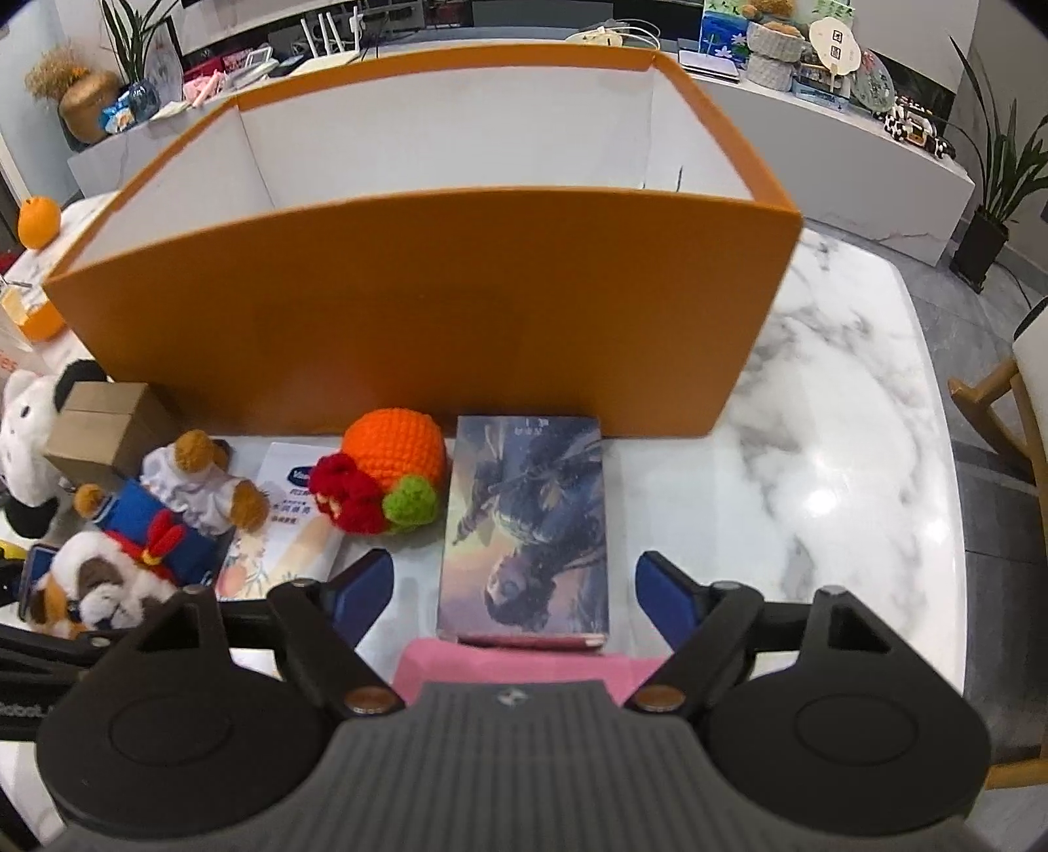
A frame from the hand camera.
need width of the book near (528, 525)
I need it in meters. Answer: 0.054 m
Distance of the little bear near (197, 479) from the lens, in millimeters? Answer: 157 mm
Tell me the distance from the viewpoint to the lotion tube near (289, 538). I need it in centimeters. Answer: 17.0 cm
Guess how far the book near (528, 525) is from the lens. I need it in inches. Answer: 6.4 in
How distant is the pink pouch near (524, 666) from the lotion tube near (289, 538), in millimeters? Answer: 102 mm
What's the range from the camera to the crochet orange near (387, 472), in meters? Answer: 0.160 m
